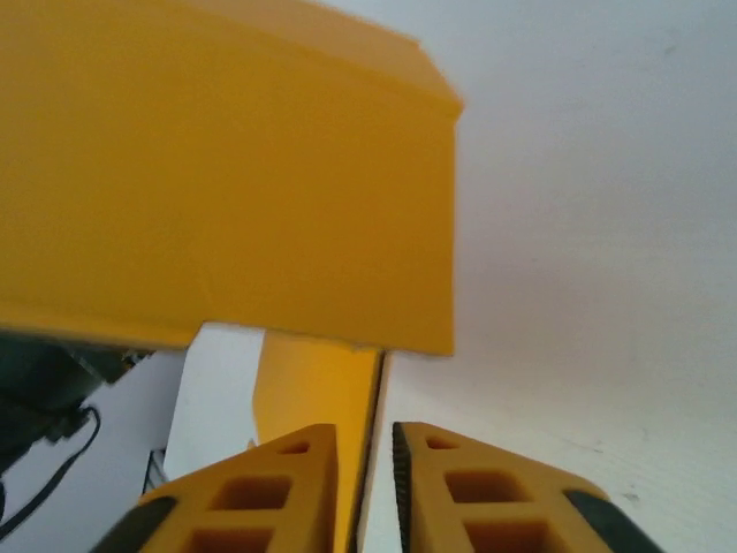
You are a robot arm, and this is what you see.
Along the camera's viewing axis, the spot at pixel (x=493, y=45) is 30 centimeters out.
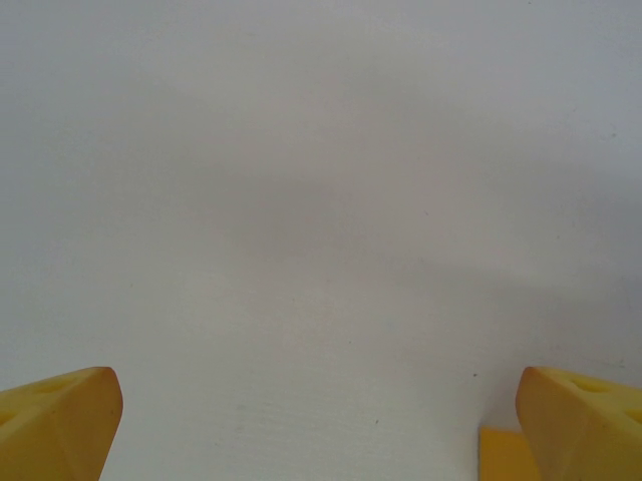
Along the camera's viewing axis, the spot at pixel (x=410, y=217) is 28 centimeters out.
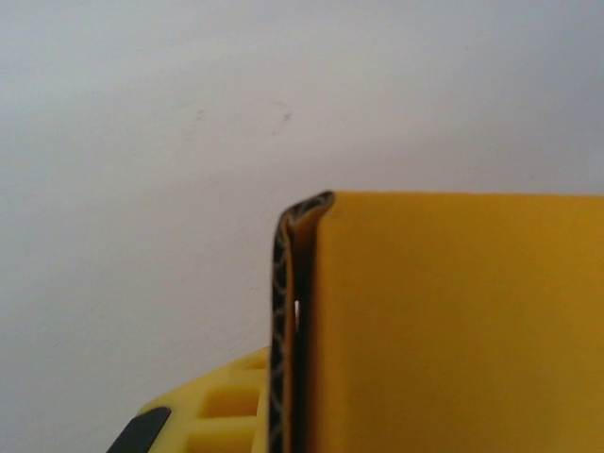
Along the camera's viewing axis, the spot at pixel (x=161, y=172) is 15 centimeters out.
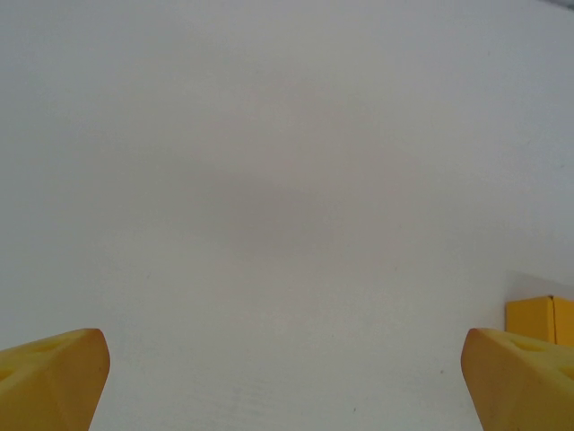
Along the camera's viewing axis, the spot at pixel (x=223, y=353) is 25 centimeters out.
